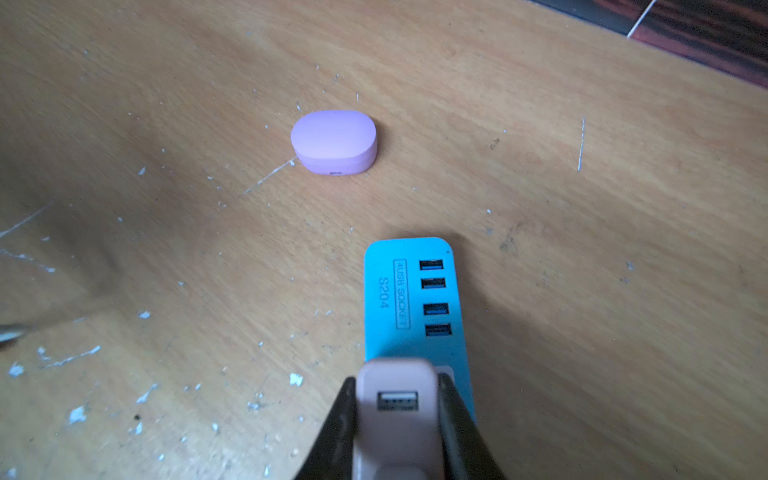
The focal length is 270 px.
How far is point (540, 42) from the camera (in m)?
0.27
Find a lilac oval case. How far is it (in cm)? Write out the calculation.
Pixel: (334, 141)
Opposite edges: (291, 142), (377, 142)
Size in the image = 377 − 291 = 86 px
Physical size ≈ 5.9 cm
Distance from the camera = focal length × physical size / size in the image = 270 × 5.9 / 86 = 18.5 cm
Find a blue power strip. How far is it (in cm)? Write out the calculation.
Pixel: (414, 325)
Opposite edges: (364, 338), (462, 325)
Size in the image = √((462 − 364)² + (338 − 325)²) = 99 px
Physical size ≈ 4.7 cm
Distance from the camera = focal length × physical size / size in the image = 270 × 4.7 / 99 = 12.8 cm
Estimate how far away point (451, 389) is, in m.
0.08
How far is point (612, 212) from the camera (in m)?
0.19
